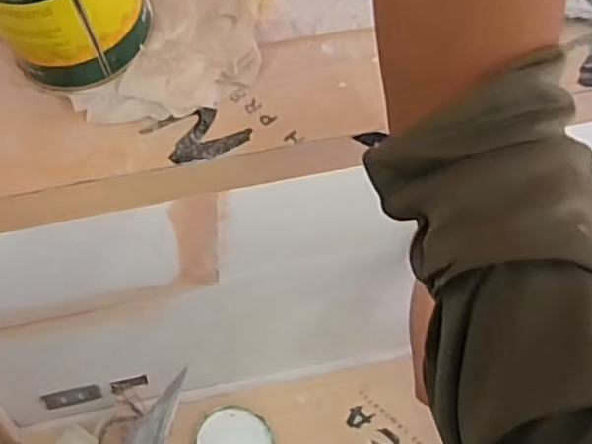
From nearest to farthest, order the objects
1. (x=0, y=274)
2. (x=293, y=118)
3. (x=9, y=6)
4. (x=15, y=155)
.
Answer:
(x=9, y=6)
(x=15, y=155)
(x=293, y=118)
(x=0, y=274)

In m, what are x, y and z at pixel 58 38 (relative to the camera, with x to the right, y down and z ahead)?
(-0.150, -0.116, 0.380)

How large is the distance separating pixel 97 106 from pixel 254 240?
986 mm

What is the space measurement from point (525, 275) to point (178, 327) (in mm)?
1156

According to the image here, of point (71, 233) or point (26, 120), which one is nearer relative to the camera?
point (26, 120)

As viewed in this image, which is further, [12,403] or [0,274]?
[12,403]

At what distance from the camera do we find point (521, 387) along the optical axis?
0.850 feet

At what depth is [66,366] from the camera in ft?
4.139

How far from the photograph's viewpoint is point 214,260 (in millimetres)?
1030

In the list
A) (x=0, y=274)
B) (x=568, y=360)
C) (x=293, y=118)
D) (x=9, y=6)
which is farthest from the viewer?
(x=0, y=274)

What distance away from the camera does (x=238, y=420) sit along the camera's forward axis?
1.377m

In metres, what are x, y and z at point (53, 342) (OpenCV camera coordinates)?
(-0.498, 0.247, 1.221)

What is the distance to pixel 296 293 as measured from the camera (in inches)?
55.88

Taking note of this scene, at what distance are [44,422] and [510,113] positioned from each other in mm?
1280

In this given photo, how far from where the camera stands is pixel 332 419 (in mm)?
1387

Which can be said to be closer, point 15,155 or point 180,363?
point 15,155

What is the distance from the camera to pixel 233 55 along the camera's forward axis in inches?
17.97

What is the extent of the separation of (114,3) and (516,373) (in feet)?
1.015

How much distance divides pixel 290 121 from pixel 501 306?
0.222 m

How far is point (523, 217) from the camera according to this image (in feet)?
0.882

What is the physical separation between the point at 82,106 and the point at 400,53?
0.725 feet

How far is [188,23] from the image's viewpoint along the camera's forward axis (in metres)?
0.455

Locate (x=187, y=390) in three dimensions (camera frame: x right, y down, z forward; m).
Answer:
(-0.245, 0.377, 1.376)
